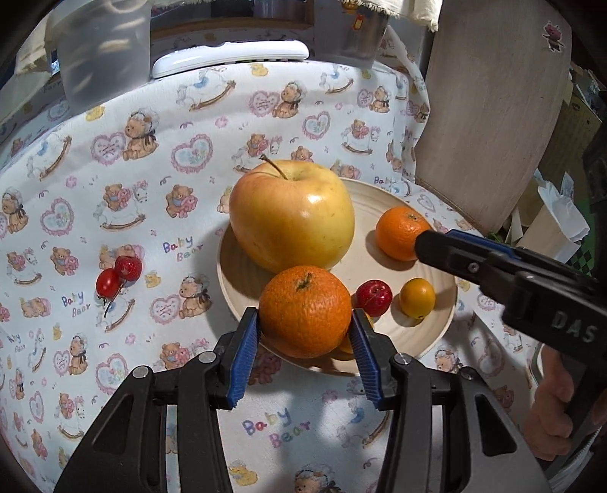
If the orange at (305,311) were picked up and set down at the small yellow-orange fruit at (417,298), which way would it have moved across the image: left or right? Return JSON.
Answer: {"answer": "right"}
Which way does the small red fruit at (374,298) need to move relative to the camera to reach the orange at (305,311), farther or closer? Return JSON.
Answer: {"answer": "closer"}
Is the orange at (305,311) under 10 cm wide? Return JSON.
Answer: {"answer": true}
In the wrist camera image, does the yellow apple need to be moved right or left to be at the small yellow-orange fruit at (417,298)? Return JSON.
Answer: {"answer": "right"}
